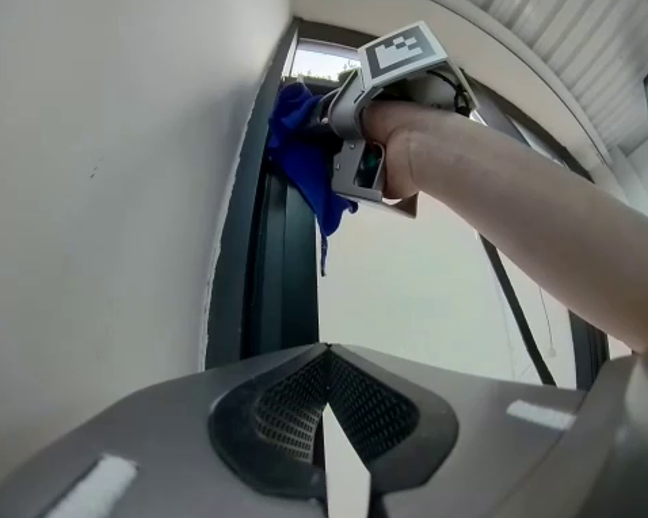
[request] Distance from camera: which is greater, point (187, 162) or the blue cloth located at (301, 157)?
[reply] blue cloth located at (301, 157)
[request] How far is point (277, 137) from me, looking through this camera in inches?
[reply] 8.3
[request] Need depth of point (354, 110) from the camera. Use inches.
[reply] 5.2
[request] Would you say point (187, 214) lies more than 8.3 in from where the camera is? Return a boolean.
[reply] False
[request] Which is closer to the camera if you compare point (385, 262) and point (206, 248)?
[reply] point (206, 248)
